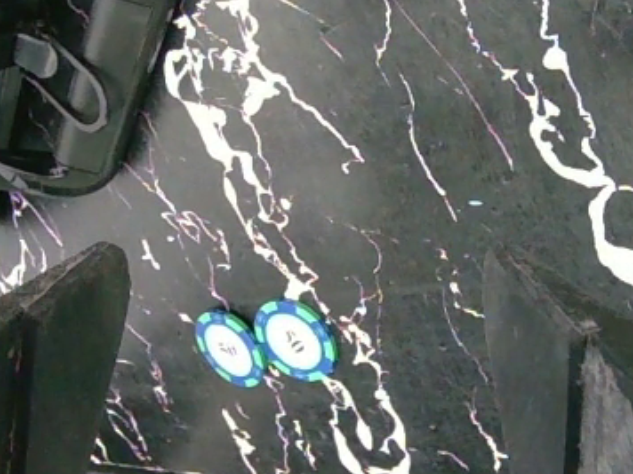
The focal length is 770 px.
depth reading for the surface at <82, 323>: 125 mm.
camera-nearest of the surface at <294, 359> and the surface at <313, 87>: The surface at <313, 87>.
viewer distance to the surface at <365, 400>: 332 mm.
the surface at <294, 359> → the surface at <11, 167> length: 144 mm.
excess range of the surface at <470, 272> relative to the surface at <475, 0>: 48 mm.
